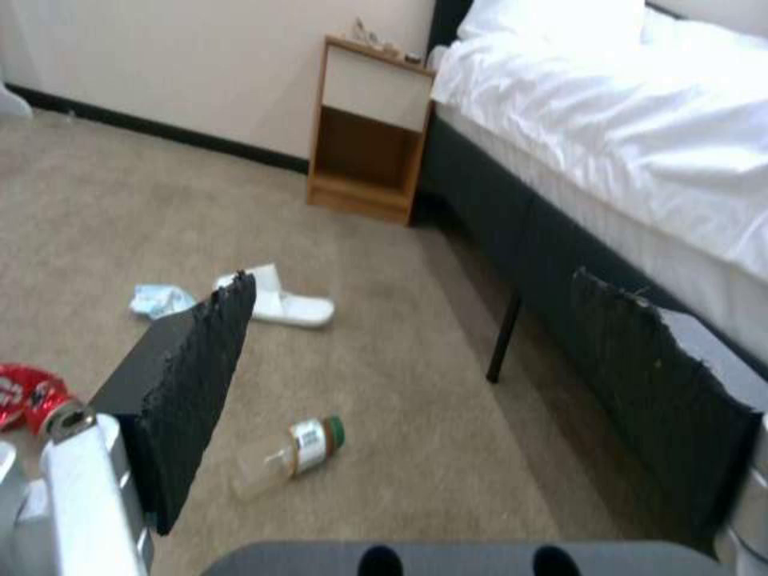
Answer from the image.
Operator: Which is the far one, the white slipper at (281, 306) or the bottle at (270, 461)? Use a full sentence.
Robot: Of the white slipper at (281, 306) and the bottle at (270, 461), the one farther from the camera is the white slipper.
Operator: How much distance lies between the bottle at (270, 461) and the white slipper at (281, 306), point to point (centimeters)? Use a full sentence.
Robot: The 3D distance between the bottle at (270, 461) and the white slipper at (281, 306) comes to 36.8 centimeters.
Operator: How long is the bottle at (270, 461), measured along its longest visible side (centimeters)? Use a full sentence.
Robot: The real-world length of the bottle at (270, 461) comes to approximately 16.9 centimeters.
